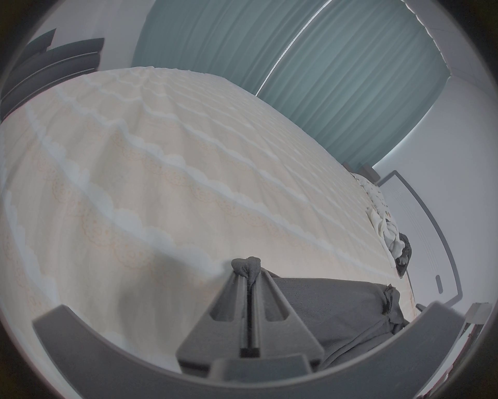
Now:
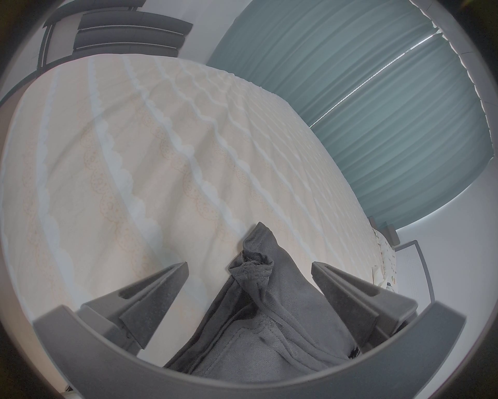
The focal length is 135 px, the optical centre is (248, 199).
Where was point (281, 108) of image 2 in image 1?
[217, 84]
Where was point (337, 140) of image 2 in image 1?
[287, 100]
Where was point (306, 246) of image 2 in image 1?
[297, 228]
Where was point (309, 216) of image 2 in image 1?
[286, 189]
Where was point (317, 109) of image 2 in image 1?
[258, 75]
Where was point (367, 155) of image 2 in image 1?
[322, 105]
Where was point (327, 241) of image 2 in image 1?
[317, 208]
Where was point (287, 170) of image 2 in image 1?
[240, 144]
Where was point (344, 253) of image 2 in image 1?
[337, 211]
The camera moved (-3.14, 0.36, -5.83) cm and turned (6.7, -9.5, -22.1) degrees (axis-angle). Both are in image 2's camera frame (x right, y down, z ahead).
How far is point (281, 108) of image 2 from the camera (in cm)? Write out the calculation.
In image 1: (217, 84)
Lens distortion: too large to triangulate
Depth by eye: about 62.0 cm
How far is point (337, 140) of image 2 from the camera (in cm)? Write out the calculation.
In image 1: (287, 100)
Lens distortion: too large to triangulate
Depth by eye: about 117.6 cm
